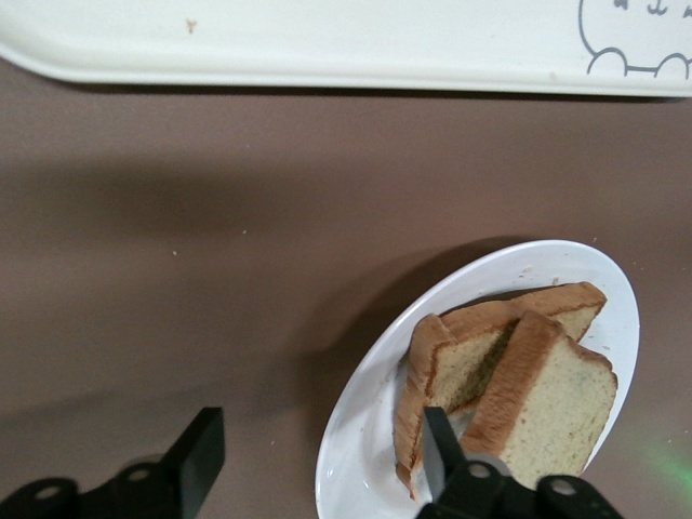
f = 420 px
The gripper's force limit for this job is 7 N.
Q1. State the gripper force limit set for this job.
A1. 7 N

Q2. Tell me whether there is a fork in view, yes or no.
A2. No, there isn't one.

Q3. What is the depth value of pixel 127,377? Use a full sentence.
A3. Pixel 127,377 appears at a camera distance of 173 mm.

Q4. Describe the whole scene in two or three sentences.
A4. A white oval plate holding slices of bread sits on a brown surface, with black gripper fingers reaching in from the bottom edge. Along the top is part of a white tray-like item with a simple cartoon animal drawn on it. A few crumbs are scattered about.

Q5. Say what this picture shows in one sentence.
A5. It shows a robot gripper's black fingers near a white plate of sliced bread on a brown surface, with a white tray-like item at the top.

